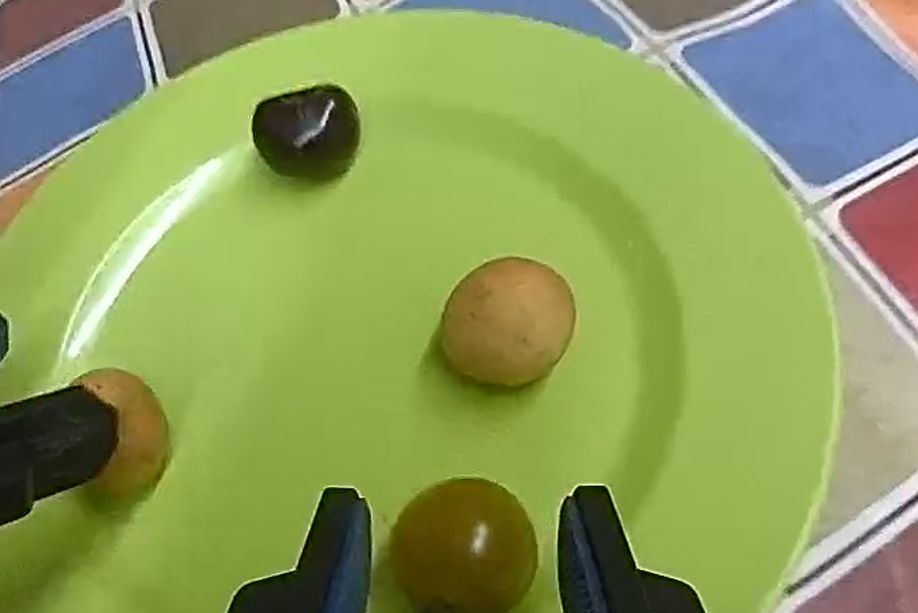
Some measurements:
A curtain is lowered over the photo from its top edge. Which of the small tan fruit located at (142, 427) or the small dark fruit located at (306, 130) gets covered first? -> the small dark fruit
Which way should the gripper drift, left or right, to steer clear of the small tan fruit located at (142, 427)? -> right
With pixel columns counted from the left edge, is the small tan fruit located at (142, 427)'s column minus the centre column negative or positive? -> negative
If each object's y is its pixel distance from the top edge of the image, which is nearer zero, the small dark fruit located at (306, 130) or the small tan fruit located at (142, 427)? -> the small dark fruit
